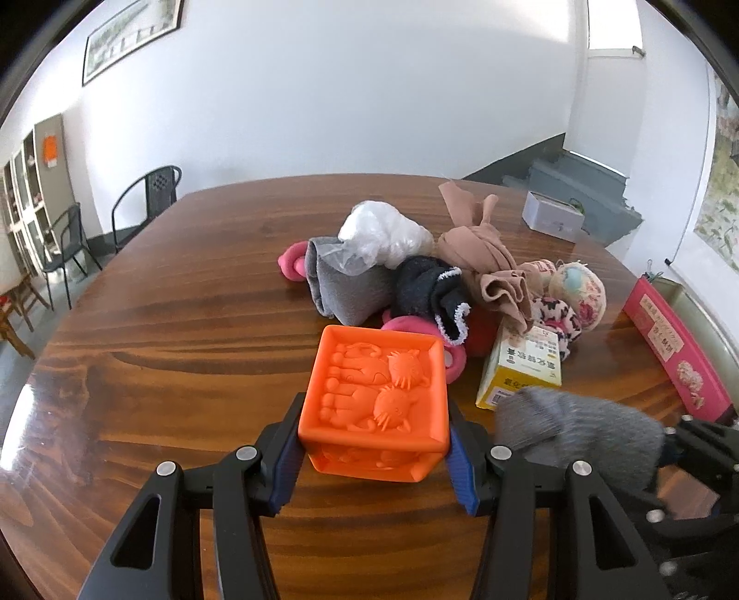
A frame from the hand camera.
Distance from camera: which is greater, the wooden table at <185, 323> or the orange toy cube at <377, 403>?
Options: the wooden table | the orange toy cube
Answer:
the wooden table
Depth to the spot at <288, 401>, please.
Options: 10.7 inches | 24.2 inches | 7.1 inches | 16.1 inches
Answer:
7.1 inches
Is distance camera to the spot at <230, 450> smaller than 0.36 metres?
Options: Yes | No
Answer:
Yes
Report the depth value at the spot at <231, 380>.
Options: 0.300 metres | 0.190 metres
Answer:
0.190 metres
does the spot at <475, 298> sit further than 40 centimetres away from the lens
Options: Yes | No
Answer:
No
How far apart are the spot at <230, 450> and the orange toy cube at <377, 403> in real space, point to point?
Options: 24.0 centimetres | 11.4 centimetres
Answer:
11.4 centimetres
